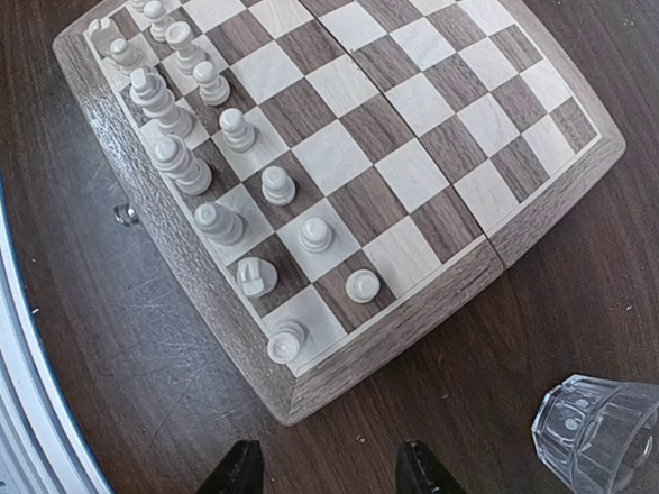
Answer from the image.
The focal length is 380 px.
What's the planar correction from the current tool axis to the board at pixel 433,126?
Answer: Right 5.7 centimetres, up 7.5 centimetres.
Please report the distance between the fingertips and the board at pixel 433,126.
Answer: About 16.9 centimetres.
